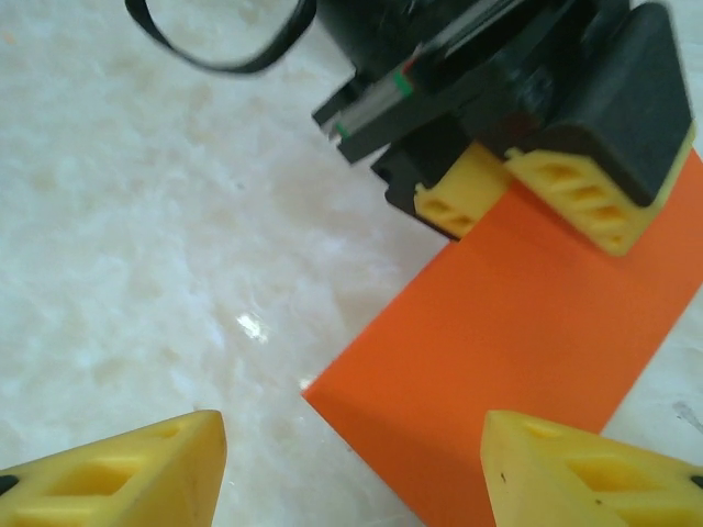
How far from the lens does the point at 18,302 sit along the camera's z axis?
22.0 cm

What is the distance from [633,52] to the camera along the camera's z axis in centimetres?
9.8

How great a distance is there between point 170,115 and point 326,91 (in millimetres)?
103

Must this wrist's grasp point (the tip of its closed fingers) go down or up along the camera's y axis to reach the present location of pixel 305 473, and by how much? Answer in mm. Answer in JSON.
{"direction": "down", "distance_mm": 45}

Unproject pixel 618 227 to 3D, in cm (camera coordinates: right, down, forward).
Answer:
(6.8, -1.0, 10.9)

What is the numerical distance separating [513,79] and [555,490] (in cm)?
7.7

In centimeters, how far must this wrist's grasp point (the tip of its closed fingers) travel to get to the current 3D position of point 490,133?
7.6

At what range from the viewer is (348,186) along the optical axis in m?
0.23

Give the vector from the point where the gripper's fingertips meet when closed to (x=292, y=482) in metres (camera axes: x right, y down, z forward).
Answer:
(-0.024, 0.047, 0.073)

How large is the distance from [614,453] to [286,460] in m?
0.13

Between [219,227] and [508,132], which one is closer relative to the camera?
[508,132]

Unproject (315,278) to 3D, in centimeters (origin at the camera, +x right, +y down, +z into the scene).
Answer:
(-1.7, 0.5, 20.9)

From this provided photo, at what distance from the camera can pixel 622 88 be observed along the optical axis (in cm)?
9.4

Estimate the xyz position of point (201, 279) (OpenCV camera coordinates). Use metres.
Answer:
(-0.075, 0.006, 0.215)

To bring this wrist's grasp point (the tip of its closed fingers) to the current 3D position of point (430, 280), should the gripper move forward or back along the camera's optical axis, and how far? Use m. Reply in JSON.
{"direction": "forward", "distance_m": 0.042}

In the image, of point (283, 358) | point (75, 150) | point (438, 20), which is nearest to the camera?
point (438, 20)

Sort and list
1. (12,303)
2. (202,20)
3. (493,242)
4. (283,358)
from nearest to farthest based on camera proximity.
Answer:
(493,242), (283,358), (12,303), (202,20)

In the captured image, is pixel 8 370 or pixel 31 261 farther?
pixel 31 261

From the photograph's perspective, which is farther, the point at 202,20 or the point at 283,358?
the point at 202,20

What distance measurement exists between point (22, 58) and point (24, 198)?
151 millimetres

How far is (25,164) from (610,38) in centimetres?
31.7

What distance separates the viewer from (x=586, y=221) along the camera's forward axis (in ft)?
0.37

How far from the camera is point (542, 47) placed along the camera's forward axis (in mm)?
92

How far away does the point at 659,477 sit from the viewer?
63 millimetres

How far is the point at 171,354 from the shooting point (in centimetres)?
19.7

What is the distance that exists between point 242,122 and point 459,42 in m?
0.20

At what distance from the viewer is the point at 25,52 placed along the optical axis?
13.12 inches
